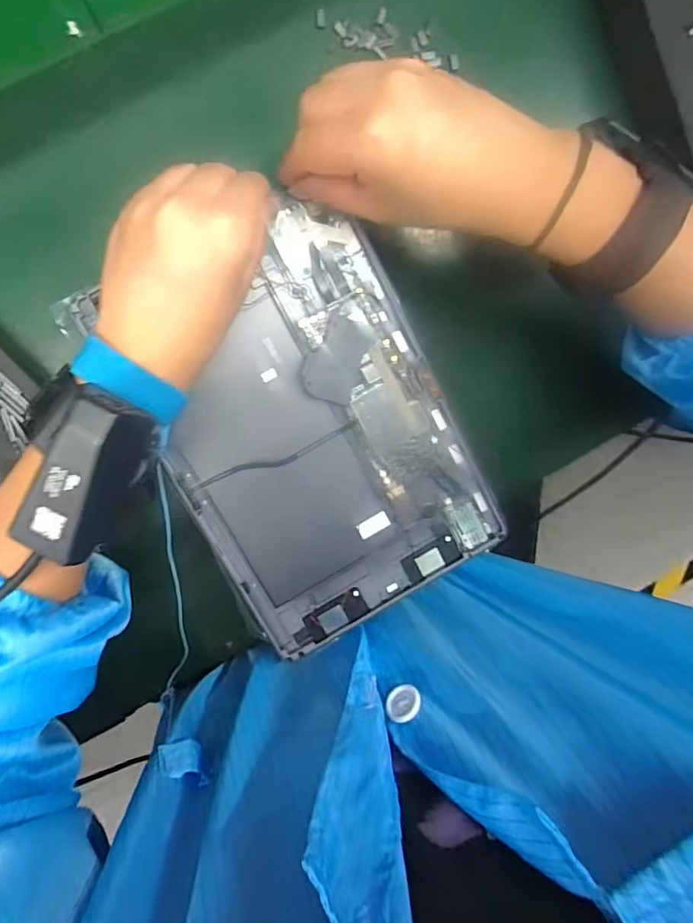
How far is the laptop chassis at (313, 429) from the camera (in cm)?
30.8
